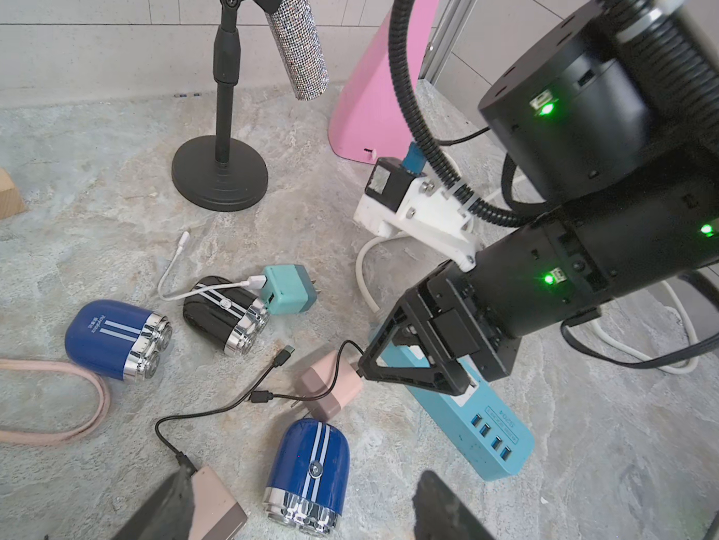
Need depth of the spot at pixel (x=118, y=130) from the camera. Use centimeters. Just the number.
40.0
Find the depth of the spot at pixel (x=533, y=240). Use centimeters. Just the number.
20.2
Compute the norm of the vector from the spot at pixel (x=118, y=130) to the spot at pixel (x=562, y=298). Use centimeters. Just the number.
48.6
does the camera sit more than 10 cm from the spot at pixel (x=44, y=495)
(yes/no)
Yes
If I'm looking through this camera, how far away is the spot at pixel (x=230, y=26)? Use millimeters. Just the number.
303
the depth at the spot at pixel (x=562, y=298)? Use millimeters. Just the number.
200
